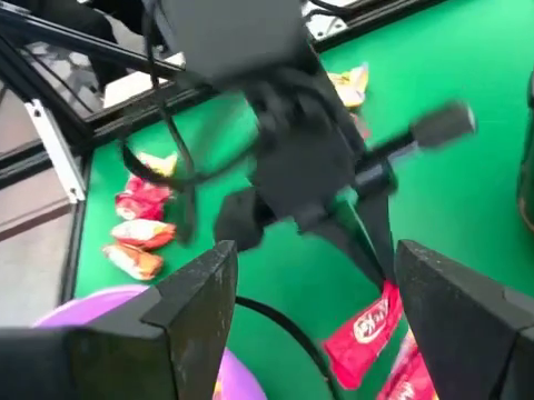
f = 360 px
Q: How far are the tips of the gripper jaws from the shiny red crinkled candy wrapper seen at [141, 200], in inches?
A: 14.6 in.
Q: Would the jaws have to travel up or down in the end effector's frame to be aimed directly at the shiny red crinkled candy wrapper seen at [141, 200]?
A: Down.
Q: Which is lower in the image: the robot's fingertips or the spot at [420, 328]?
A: The spot at [420, 328].
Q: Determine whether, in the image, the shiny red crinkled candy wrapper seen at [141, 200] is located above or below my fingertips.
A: Above.
